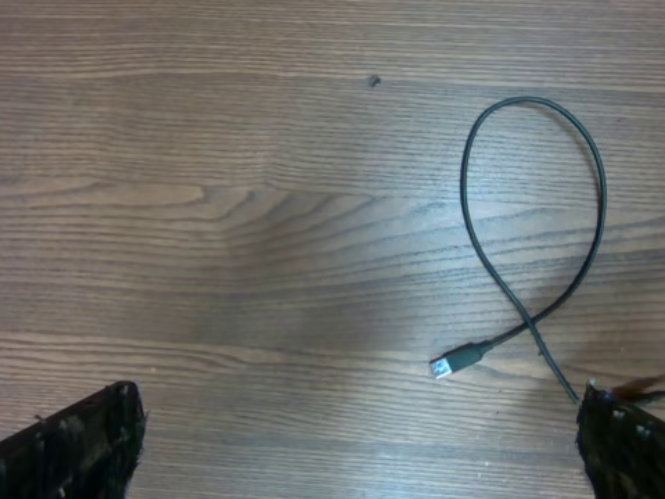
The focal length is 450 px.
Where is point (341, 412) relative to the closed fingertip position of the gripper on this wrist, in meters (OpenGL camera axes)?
(0.001, -0.094, -0.260)

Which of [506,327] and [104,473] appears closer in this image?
[104,473]

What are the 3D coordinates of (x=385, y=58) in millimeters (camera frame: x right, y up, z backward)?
(42, 147, -345)

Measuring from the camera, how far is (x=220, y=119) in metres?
0.358

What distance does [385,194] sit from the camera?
0.347m

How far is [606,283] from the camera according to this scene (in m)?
0.333

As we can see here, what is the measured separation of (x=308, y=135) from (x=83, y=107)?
0.179m

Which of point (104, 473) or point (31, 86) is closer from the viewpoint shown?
point (104, 473)

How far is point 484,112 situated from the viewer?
33.8 cm

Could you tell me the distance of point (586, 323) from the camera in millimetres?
335

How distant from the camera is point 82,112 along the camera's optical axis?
36.8cm

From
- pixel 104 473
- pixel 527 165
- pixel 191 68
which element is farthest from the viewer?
pixel 191 68

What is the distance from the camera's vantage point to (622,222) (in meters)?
0.331

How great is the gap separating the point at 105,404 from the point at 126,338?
12.24 inches

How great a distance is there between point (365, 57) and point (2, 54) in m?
0.286

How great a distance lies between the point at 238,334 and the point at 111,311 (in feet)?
0.339

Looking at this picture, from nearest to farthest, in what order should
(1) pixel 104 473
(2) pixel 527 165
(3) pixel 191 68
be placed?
(1) pixel 104 473, (2) pixel 527 165, (3) pixel 191 68

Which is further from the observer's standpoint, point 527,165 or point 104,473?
point 527,165

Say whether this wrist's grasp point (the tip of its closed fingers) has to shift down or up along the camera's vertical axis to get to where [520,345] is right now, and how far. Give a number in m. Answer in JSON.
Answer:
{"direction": "down", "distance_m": 0.041}

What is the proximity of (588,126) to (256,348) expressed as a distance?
310 mm

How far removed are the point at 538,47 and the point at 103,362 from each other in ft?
1.382

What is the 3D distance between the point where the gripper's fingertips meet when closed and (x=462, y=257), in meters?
0.267

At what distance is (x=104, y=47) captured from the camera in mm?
365

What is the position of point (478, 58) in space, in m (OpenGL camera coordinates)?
(0.113, 0.147, -0.339)

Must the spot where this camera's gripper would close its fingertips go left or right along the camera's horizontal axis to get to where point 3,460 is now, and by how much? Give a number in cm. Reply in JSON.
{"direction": "left", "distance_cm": 5.1}

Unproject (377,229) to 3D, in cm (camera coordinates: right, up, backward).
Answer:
(3.5, 1.6, -34.9)

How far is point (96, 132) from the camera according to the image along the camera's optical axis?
36.7cm
